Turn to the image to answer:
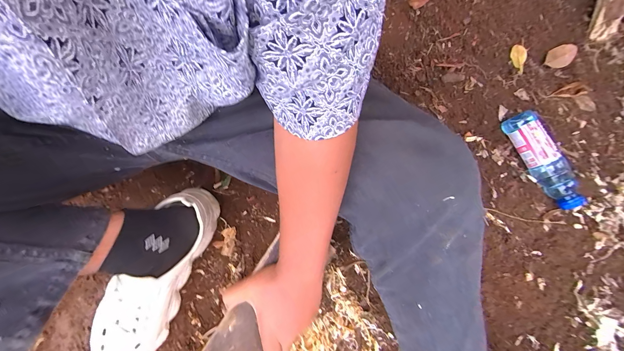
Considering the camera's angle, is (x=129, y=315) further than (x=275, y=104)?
Yes

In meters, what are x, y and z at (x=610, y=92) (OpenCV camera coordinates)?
(0.923, -0.257, 0.867)

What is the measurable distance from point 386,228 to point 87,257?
0.360 metres

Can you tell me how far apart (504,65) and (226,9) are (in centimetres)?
80.9

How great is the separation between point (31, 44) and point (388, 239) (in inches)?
13.72

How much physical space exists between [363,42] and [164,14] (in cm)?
13.3

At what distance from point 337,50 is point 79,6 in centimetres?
15.4

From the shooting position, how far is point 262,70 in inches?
8.08

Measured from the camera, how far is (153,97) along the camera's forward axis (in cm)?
25.4

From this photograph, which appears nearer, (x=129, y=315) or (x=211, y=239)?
(x=129, y=315)

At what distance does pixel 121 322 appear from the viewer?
1.335 ft

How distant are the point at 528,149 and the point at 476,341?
463 millimetres

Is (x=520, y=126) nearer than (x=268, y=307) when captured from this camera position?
No

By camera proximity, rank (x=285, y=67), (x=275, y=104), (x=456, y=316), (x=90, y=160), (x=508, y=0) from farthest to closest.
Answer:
(x=508, y=0) > (x=456, y=316) > (x=90, y=160) > (x=275, y=104) > (x=285, y=67)

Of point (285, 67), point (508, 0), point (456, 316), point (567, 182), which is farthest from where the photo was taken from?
point (508, 0)

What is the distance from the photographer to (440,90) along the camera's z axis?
0.662 m

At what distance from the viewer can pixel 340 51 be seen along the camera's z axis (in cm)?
18.7

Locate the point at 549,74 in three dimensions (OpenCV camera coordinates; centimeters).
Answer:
(65.9, -27.8, 77.8)

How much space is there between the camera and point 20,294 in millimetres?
301

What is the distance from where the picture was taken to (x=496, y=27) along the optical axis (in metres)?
0.736

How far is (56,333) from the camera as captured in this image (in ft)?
1.466

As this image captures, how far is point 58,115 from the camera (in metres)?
0.221

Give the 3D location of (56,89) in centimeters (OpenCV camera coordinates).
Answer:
(-17.0, -5.7, 18.7)
